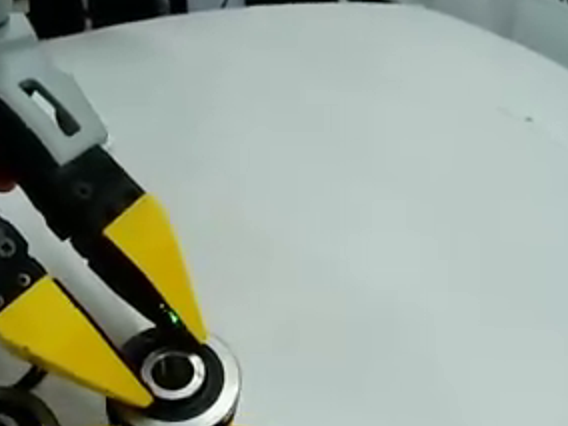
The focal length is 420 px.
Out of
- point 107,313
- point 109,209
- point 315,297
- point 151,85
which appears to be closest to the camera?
point 109,209

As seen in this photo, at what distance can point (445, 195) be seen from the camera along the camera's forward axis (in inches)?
10.27

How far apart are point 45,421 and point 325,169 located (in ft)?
0.69

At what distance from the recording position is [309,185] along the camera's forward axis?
246 millimetres

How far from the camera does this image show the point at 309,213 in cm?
22.5

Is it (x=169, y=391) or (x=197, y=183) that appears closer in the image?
(x=169, y=391)

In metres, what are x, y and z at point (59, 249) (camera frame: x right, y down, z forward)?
(-0.104, 0.017, 0.178)

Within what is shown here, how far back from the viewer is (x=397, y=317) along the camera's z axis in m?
0.18

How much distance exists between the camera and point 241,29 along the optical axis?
20.97 inches

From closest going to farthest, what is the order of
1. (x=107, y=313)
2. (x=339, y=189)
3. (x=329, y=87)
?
(x=107, y=313), (x=339, y=189), (x=329, y=87)

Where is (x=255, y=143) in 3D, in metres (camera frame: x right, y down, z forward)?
(-0.018, -0.046, 0.279)

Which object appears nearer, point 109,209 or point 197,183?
point 109,209

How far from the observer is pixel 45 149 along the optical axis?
0.361 ft

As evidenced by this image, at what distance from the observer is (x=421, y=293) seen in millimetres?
190

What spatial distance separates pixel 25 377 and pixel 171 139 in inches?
7.31

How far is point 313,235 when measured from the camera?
21.2cm

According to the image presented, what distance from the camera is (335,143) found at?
0.29 m

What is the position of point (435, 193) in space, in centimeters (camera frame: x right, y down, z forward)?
(9.8, -1.3, 26.1)

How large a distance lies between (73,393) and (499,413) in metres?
0.16

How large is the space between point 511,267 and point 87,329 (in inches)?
8.42

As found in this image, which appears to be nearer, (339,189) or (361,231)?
(361,231)

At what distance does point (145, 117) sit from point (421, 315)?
0.758ft

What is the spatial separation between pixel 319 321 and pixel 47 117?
0.13 m
